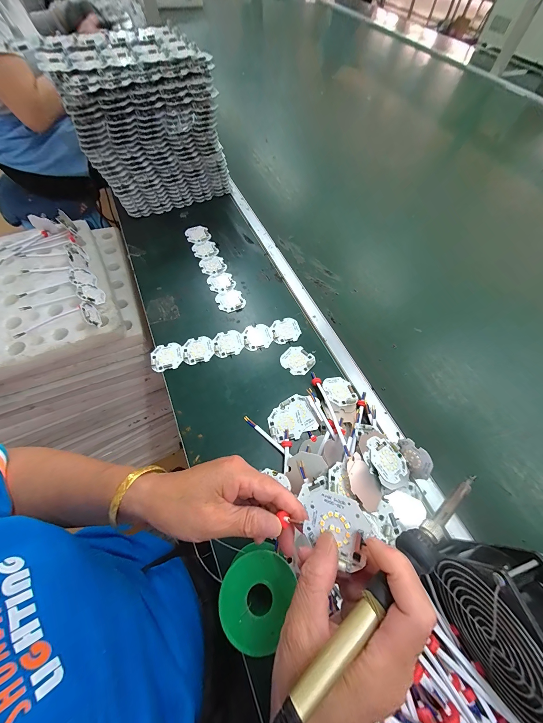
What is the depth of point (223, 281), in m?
0.49
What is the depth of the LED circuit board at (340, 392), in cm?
38.6
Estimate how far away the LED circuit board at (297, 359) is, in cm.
41.6
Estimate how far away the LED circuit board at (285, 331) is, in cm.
44.1
